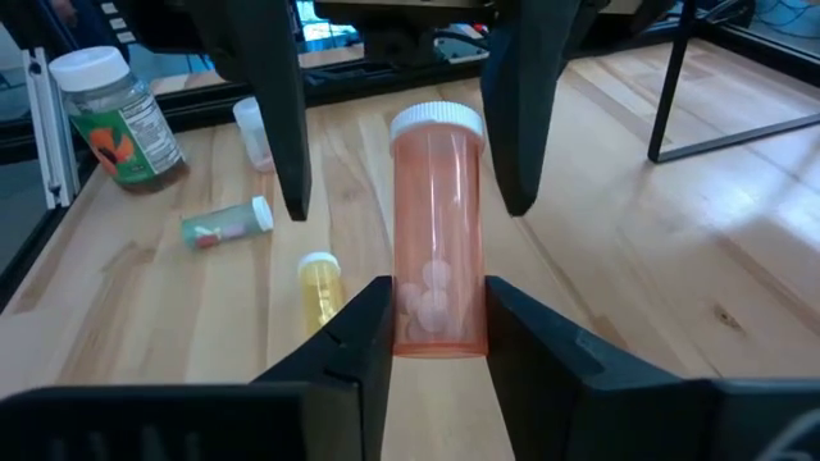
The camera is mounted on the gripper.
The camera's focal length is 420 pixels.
The orange-green label at (114, 115) less wide than 0.05 meters? Return a boolean.
false
Measure how far the green pill bottle at (227, 223) and the orange pill bottle at (437, 261) are from each other. Use m. A rough figure will do. Digits only.
0.26
Which is at a greater distance from the camera, the green pill bottle at (227, 223) or the orange pill bottle at (437, 261)?
green pill bottle
What gripper opening do I need for the orange pill bottle at (437, 261) (m)? A rough figure will do. Digits only.
0.02
How much length does the orange pill bottle at (437, 261) have (m)? A rough figure will do. Digits only.
0.06
